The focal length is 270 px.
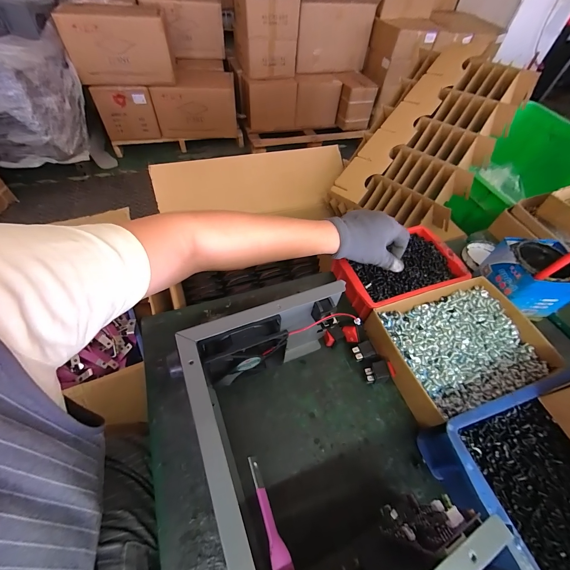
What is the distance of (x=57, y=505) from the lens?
19.9 cm

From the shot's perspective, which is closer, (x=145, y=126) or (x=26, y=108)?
(x=26, y=108)

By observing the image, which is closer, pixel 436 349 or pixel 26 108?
pixel 436 349

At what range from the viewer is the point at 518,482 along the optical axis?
29.7 centimetres

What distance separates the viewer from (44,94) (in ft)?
4.685

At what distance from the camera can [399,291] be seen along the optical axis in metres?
0.421

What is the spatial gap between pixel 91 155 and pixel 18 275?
2.084m

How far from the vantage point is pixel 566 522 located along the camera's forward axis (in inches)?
11.13

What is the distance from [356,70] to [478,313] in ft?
7.906

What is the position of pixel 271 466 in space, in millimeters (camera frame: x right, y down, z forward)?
(-16, 209, 316)

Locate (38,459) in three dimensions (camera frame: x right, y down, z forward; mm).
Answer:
(-164, 116, 183)

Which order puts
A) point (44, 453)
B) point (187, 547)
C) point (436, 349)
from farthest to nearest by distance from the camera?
point (436, 349)
point (187, 547)
point (44, 453)

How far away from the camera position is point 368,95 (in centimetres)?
200.6

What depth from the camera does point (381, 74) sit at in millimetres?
2097

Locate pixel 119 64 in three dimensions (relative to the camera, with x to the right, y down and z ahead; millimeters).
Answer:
(-955, -1274, 1587)

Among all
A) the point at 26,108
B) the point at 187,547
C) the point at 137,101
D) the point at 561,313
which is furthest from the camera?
the point at 137,101

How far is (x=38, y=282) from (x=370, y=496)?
1.231 ft

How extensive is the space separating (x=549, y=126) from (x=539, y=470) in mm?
1261

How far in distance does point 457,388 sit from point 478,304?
0.152m

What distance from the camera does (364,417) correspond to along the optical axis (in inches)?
14.08

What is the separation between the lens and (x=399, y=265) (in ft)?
1.372

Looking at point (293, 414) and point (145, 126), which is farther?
point (145, 126)

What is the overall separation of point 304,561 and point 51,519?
0.746ft
